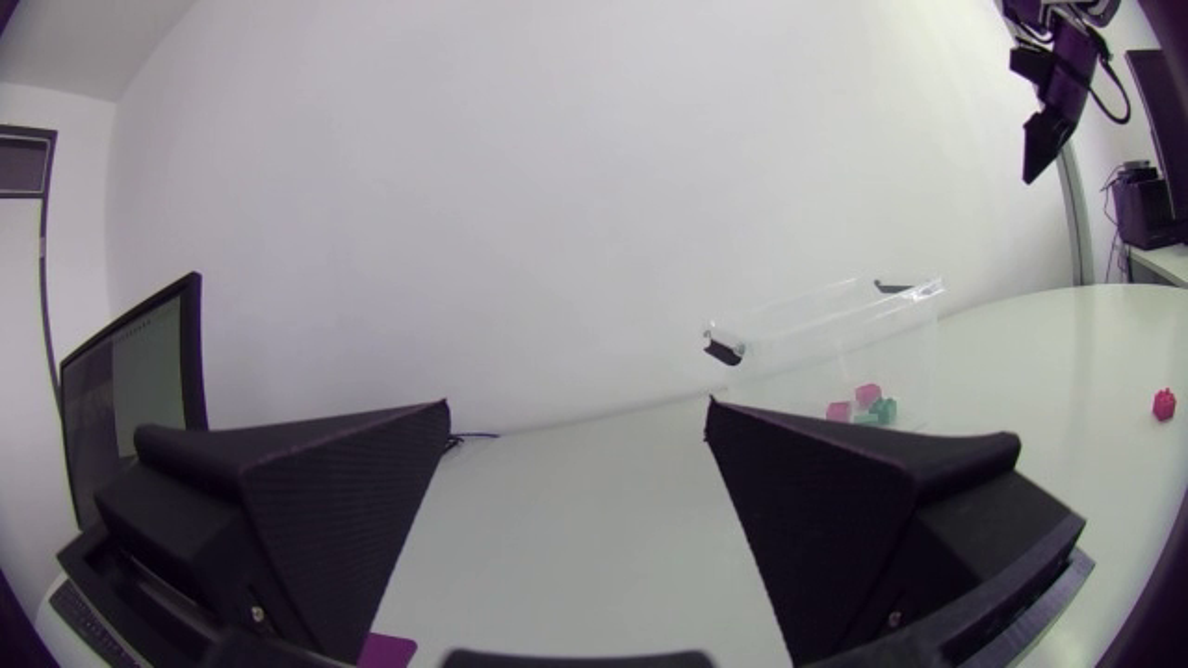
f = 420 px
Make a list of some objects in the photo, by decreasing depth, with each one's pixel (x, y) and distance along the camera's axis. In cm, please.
1. pink block: [865, 396]; 37.3 cm
2. clear plastic box: [806, 353]; 35.7 cm

